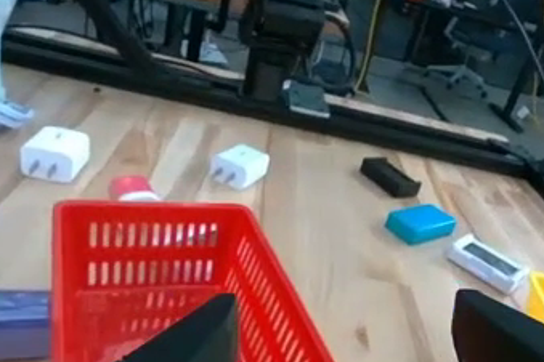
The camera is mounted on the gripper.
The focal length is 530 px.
Turn this photo upside down. Is the gripper then to the left or right of the blue charger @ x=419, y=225?
right

If the blue charger were slid right in the camera's view with the gripper held still, would the two get closer?
no

